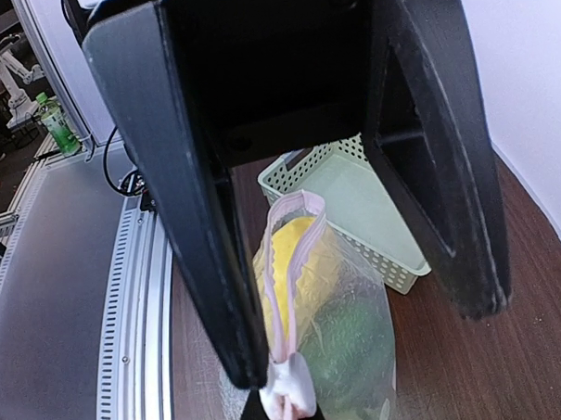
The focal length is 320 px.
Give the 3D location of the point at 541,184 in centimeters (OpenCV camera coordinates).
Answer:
(53.6, -5.0, 48.9)

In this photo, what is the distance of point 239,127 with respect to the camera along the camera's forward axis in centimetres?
9.8

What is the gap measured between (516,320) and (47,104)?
3.773 feet

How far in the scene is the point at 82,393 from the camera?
366 millimetres

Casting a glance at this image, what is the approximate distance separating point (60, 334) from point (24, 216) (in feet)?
1.365

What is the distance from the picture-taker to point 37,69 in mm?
901

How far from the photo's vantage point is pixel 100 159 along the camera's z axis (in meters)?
0.747

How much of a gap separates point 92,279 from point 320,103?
1.865 feet

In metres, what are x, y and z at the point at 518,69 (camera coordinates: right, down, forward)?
(0.493, -0.290, 0.474)

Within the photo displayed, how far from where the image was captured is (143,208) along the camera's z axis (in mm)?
600

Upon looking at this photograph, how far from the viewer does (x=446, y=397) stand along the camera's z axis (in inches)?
12.60

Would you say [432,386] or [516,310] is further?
[516,310]

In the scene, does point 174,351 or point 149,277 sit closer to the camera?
point 174,351

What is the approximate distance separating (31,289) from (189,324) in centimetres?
38.7

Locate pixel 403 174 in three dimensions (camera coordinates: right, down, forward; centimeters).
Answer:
(3.4, -1.0, 8.1)

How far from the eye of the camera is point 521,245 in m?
0.436

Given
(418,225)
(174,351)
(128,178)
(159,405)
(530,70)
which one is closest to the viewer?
(418,225)

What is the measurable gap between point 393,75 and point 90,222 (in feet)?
2.266

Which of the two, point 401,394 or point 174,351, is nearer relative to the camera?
point 401,394

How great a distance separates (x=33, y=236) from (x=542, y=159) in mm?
1140

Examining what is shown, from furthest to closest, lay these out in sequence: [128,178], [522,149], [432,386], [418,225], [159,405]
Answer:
[128,178] > [522,149] > [159,405] > [432,386] > [418,225]

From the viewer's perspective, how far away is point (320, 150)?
23.24 inches

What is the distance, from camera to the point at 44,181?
28.79 inches
